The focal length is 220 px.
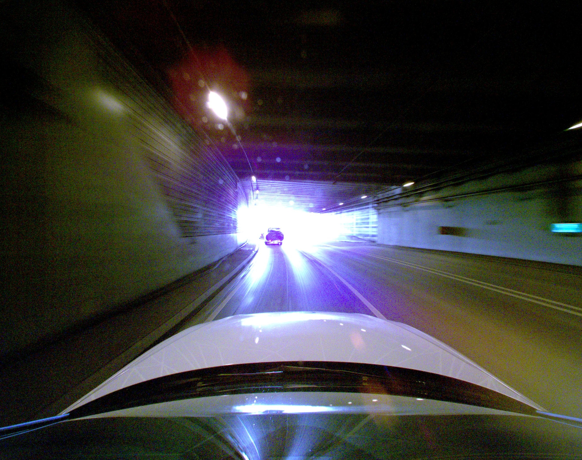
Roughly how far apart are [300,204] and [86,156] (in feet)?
95.9

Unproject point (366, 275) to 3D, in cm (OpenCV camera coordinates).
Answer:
(229, 147, 699)

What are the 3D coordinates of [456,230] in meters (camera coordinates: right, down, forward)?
(9.54, 0.09, 12.88)

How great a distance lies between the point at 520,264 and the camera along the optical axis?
321 inches

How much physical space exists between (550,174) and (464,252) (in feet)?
16.0

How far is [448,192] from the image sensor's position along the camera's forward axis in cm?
1343

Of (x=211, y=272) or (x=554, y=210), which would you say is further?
(x=554, y=210)

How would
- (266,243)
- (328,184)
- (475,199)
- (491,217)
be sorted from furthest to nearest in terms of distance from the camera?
(266,243)
(328,184)
(475,199)
(491,217)

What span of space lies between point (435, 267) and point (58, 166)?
10.0m

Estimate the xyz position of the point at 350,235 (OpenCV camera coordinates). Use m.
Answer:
(7.89, 0.94, 31.15)

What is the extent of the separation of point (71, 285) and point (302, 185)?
16274mm

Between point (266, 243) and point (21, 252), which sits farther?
point (266, 243)

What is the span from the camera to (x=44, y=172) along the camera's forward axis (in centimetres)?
282

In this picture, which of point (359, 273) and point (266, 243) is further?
point (266, 243)

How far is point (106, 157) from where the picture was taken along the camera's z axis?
12.5 ft

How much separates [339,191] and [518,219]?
1330 centimetres

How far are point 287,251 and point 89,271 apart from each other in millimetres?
11950

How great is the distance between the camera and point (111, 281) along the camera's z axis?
3866 millimetres

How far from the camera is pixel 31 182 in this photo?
2.68 meters

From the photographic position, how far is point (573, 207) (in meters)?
7.78

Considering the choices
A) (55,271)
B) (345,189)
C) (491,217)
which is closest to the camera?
(55,271)

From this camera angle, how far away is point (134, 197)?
446 centimetres

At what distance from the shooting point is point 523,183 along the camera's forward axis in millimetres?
9365
